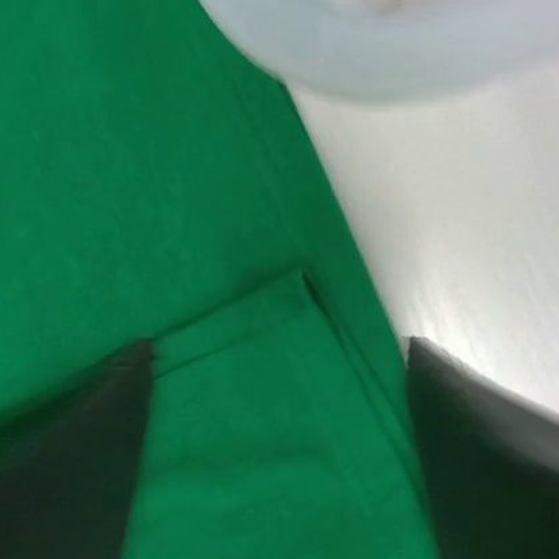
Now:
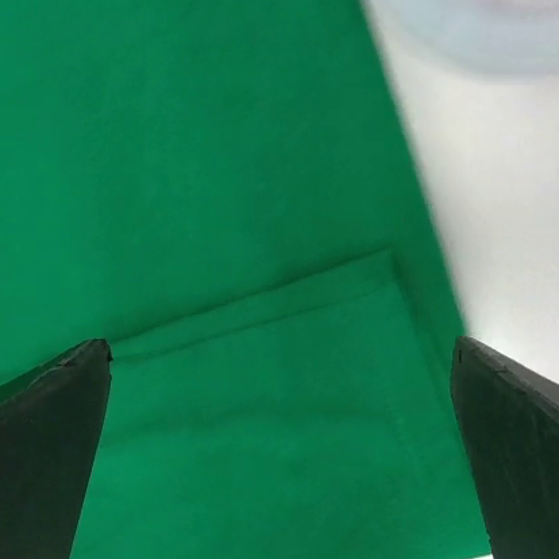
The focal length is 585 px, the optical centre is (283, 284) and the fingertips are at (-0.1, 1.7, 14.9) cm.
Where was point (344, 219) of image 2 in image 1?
[246, 242]
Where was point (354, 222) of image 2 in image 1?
[258, 243]
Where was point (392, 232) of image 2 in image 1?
[300, 248]
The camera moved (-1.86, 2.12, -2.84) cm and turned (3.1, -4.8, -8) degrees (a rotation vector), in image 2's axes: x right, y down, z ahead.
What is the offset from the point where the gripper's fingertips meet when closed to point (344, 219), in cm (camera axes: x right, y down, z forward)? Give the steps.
In image 1: (246, 242)
Lens distortion: small
Without the rotation = (246, 242) rotated by (-3.1, 4.8, 8) degrees = (299, 272)
Disparity in y = 272 − 219 = 53 px
Pixels from centre = 272 − 284 = -12 px
Depth = (focal length × move down − pixels from centre × move ahead) / disparity = (585 × 2.12 − (-12) × (-2.84)) / 53 = (1240.2 − 34.08) / 53 = 1206.12 / 53 = 22.8 cm
Right of the camera = (x − centre x) × depth / focal length = (344 − 283) × 22.8 / 585 = 2.4 cm
Down from the camera = (y − centre y) × depth / focal length = (219 − 284) × 22.8 / 585 = -2.5 cm
Offset = (right, down, depth) − fingertips = (2.4, -2.5, 22.8) − (-0.1, 1.7, 14.9) = (2.5, -4.2, 7.9) cm
Is that point where the fingertips would close? no
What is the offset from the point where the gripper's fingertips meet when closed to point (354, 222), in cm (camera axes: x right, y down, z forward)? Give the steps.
In image 1: (258, 243)
Lens distortion: small
Without the rotation = (258, 243) rotated by (-3.1, 4.8, 8) degrees = (311, 275)
Disparity in y = 275 − 222 = 53 px
Pixels from centre = 275 − 284 = -9 px
Depth = (focal length × move down − pixels from centre × move ahead) / disparity = (585 × 2.12 − (-9) × (-2.84)) / 53 = (1240.2 − 25.56) / 53 = 1214.64 / 53 = 22.9 cm
Right of the camera = (x − centre x) × depth / focal length = (354 − 283) × 22.9 / 585 = 2.8 cm
Down from the camera = (y − centre y) × depth / focal length = (222 − 284) × 22.9 / 585 = -2.4 cm
Offset = (right, down, depth) − fingertips = (2.8, -2.4, 22.9) − (-0.1, 1.7, 14.9) = (2.9, -4.1, 8.0) cm
Is that point where the fingertips would close? no
